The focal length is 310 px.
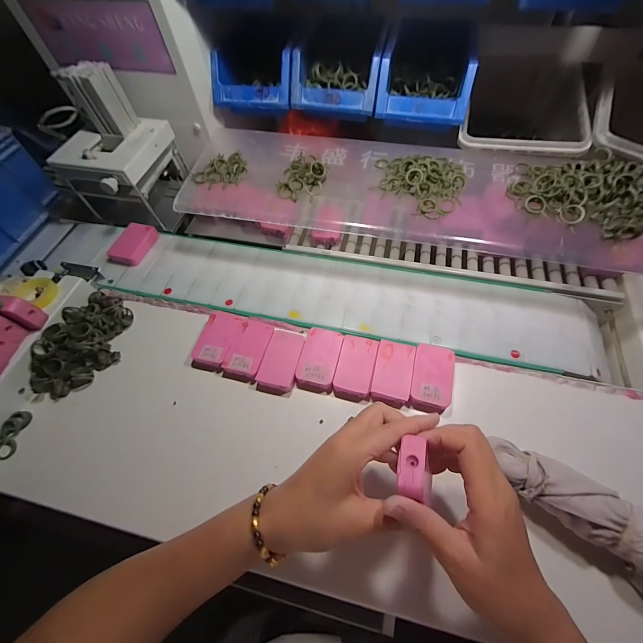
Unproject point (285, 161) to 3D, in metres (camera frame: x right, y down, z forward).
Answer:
(-0.050, -0.228, 0.439)

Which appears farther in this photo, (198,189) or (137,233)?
(137,233)

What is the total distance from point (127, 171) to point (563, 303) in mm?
618

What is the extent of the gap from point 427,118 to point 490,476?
17.32 inches

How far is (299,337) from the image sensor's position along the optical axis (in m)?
0.395

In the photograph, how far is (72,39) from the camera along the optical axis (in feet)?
1.449

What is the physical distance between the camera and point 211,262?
1.558 feet

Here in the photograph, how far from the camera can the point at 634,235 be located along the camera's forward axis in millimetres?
328

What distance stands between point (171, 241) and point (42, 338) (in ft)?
0.694

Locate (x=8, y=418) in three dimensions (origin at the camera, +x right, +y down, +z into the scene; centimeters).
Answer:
(-36.1, 11.2, 37.3)

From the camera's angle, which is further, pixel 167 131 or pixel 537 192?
pixel 167 131

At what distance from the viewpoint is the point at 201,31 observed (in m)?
0.422

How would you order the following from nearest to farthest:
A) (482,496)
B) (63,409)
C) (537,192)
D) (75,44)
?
(482,496)
(537,192)
(63,409)
(75,44)

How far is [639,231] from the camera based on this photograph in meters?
0.324

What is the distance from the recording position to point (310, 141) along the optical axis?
1.511 ft

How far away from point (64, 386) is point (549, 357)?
593 mm

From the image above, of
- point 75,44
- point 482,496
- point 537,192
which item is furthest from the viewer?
point 75,44

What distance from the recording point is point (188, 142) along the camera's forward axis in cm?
52.9

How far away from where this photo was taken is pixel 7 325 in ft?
1.179

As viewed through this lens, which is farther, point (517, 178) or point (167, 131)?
point (167, 131)

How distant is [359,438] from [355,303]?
0.717 ft

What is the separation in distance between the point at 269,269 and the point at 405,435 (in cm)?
31.0

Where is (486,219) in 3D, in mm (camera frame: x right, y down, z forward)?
(240, -147, 436)
